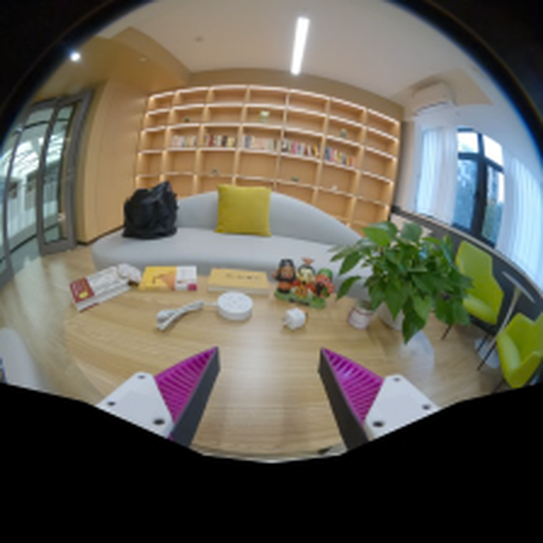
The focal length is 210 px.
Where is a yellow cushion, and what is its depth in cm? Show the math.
Position in the image: (241, 209)
Opposite edges: (220, 209), (268, 212)
Span in pixels = sqrt((268 - 220)^2 + (212 - 209)^2) = 48 px
True span: about 35.0 cm
Distance = focal length * true span / span in pixels = 210 * 35.0 / 48 = 153.1 cm
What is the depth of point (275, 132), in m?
2.493
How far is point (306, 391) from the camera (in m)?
0.373
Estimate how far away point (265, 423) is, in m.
0.297
